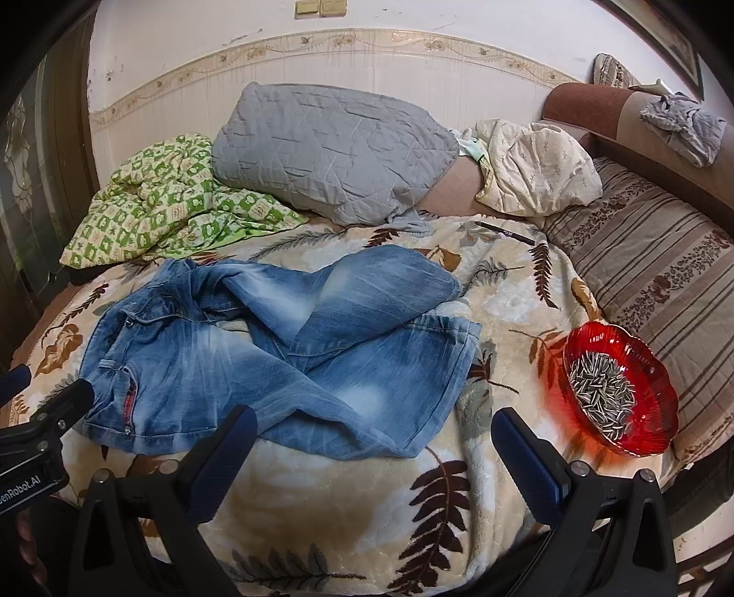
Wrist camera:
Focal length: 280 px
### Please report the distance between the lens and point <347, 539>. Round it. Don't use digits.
seventeen centimetres

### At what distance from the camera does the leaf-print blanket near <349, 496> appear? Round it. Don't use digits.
twenty centimetres

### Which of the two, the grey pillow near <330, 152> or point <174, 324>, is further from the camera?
the grey pillow near <330, 152>

